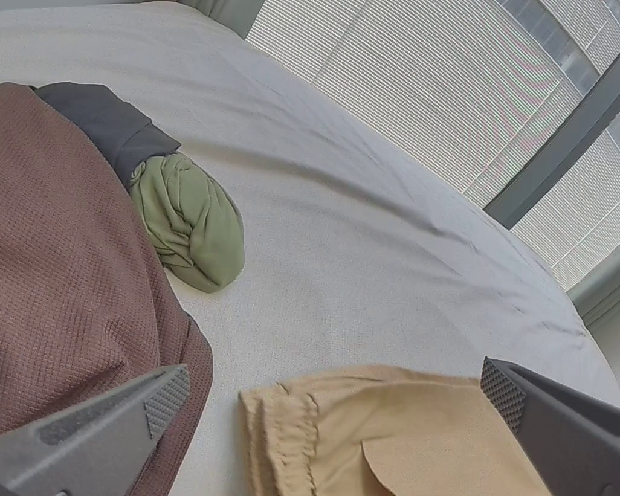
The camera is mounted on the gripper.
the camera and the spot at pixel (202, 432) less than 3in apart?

No.

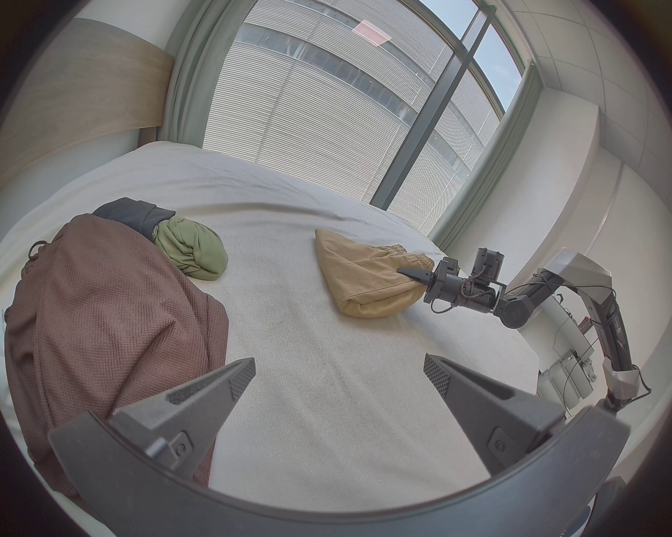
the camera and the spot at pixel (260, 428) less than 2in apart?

No.

